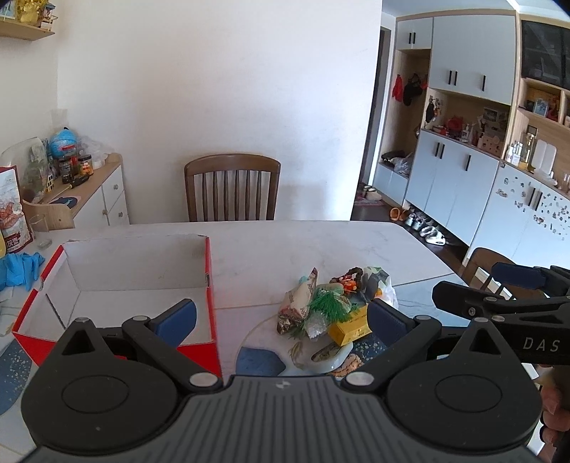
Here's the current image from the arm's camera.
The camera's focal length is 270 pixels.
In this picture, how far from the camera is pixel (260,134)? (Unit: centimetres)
124.6 cm
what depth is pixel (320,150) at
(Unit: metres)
1.378 m
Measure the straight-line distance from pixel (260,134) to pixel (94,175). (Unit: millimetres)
803 mm
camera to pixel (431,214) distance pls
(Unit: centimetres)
236.1 cm
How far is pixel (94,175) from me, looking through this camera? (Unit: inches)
35.4 in
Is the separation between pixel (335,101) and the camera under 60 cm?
no
